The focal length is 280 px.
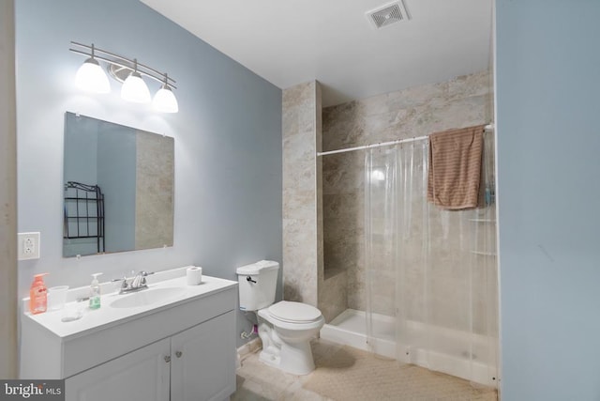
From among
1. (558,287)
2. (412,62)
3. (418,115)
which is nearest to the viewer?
(558,287)

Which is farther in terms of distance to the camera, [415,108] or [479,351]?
[415,108]

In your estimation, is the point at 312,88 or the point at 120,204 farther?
the point at 312,88

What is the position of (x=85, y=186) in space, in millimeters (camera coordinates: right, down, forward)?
(-1110, -73, 1429)

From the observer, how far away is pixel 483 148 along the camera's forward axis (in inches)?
76.9

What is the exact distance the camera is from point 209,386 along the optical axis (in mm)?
1546

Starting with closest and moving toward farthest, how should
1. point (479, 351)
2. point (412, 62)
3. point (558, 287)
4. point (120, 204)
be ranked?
point (558, 287)
point (120, 204)
point (479, 351)
point (412, 62)

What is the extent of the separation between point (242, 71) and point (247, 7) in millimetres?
686

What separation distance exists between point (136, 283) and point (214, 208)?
736 millimetres

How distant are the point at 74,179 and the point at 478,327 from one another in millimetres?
2721

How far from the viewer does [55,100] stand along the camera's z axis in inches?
52.2

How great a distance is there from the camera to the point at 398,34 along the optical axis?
1.99 m

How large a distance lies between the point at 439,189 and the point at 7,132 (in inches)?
90.5

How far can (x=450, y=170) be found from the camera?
2.07 m

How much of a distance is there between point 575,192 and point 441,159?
37.1 inches

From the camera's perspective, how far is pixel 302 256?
106 inches

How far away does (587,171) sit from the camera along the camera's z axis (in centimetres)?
120

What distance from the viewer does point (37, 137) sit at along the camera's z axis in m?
1.26

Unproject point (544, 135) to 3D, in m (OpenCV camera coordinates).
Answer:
(1.13, -0.30, 1.28)

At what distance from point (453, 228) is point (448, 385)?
1.12 m

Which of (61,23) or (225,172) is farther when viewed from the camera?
(225,172)

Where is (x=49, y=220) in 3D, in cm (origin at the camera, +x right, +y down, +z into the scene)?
(-118, 9, 130)

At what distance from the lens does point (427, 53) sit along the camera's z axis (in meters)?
2.24
